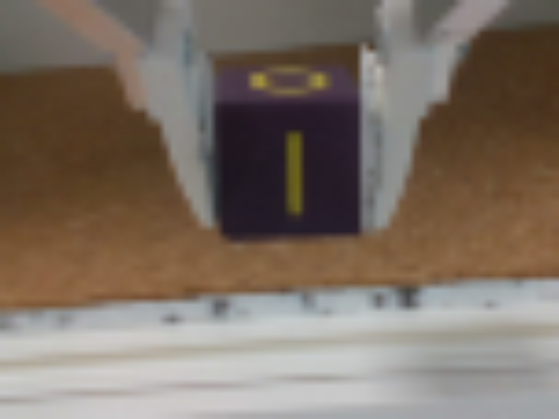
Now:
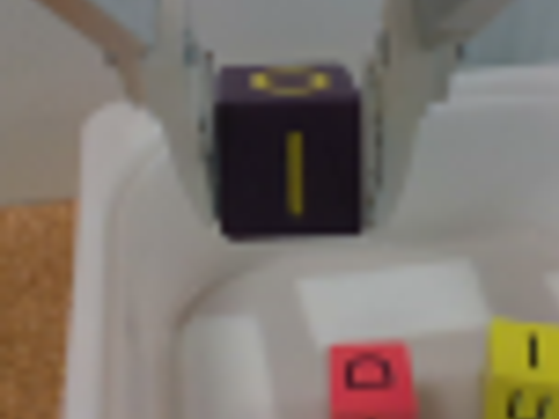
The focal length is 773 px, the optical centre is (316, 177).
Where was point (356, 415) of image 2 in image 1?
out of view
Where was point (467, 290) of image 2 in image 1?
out of view
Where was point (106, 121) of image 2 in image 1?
out of view
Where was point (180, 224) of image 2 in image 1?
out of view
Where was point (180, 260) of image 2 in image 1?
out of view
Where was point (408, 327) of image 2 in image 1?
out of view
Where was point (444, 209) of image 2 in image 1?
out of view
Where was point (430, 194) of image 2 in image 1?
out of view
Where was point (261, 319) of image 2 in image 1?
out of view
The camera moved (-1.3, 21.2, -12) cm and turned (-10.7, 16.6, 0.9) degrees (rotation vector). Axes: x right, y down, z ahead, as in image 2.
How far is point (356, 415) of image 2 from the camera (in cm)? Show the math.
Match in image 1: out of view, so can't triangulate
Estimated depth ~ 30.5 cm
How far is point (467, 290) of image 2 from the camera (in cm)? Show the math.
Match in image 1: out of view, so can't triangulate
Estimated depth ~ 39.8 cm
